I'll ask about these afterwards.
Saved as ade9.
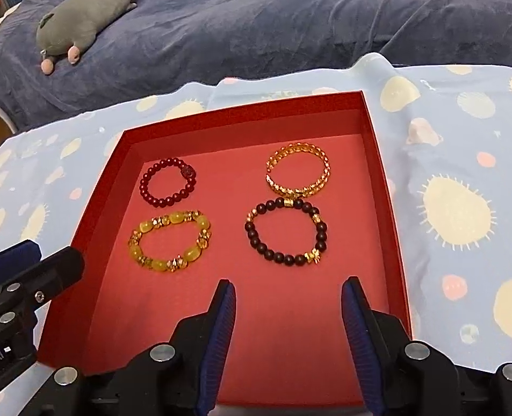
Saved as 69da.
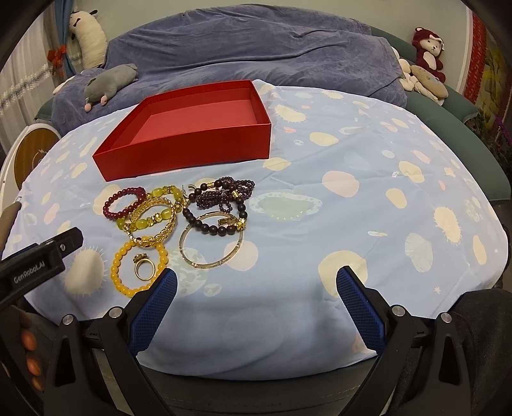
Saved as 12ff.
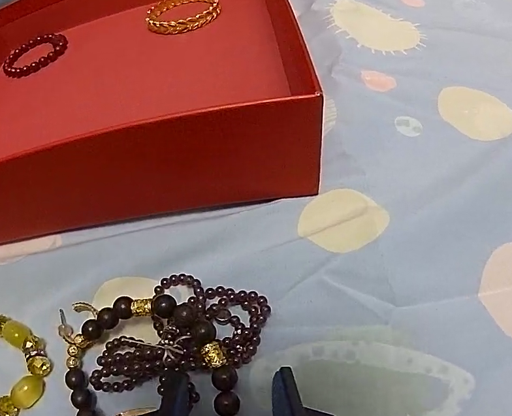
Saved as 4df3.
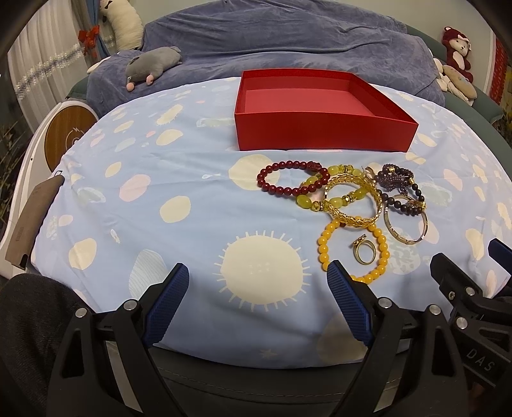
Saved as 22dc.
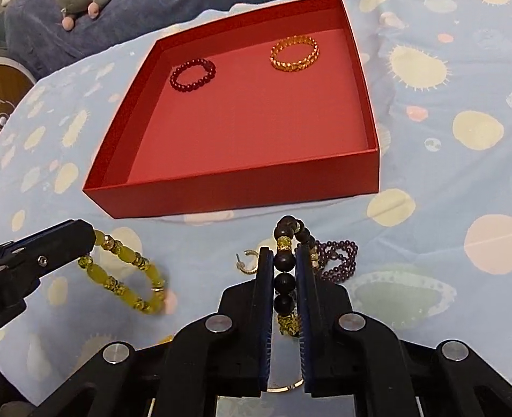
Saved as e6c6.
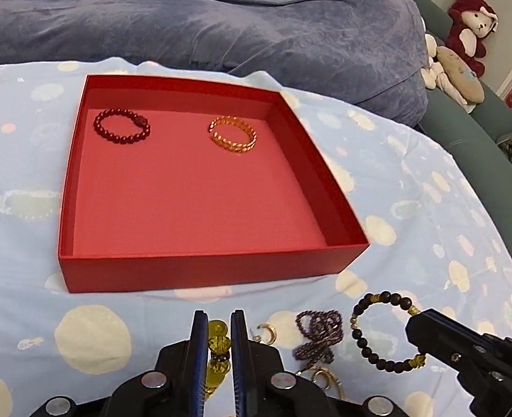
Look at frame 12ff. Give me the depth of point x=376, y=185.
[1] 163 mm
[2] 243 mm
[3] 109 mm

1

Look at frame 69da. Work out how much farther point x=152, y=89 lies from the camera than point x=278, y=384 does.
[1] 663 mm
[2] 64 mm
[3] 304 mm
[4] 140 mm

1

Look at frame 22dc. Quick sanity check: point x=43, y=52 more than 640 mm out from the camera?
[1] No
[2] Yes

2

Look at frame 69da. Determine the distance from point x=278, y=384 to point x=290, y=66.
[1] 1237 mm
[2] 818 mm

1

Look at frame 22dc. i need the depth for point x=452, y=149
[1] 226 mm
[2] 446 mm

1

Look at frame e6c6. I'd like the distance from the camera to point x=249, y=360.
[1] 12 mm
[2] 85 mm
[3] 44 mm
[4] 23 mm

2

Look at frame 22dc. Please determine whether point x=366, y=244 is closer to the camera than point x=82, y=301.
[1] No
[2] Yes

2

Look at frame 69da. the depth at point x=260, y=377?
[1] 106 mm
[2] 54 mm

1

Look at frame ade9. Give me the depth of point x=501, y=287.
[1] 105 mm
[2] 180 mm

2

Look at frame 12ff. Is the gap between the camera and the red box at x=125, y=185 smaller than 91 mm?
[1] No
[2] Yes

1

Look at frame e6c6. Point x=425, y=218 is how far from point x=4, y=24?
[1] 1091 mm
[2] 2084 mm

1

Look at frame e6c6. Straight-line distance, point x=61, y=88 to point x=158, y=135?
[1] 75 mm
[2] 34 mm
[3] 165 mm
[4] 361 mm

3

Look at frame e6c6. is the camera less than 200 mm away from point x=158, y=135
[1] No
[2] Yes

1

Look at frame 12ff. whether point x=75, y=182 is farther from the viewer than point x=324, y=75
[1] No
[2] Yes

1

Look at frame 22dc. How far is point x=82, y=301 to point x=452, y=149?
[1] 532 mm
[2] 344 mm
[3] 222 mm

2

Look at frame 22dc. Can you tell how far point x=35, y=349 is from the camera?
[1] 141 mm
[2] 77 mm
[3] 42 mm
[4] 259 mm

4

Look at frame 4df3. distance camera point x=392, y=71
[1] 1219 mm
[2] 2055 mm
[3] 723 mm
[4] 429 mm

3

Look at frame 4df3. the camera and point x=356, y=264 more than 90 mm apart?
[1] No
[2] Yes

2

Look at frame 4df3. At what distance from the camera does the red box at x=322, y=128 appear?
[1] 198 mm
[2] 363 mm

1

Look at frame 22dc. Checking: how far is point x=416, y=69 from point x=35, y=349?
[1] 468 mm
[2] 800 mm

1

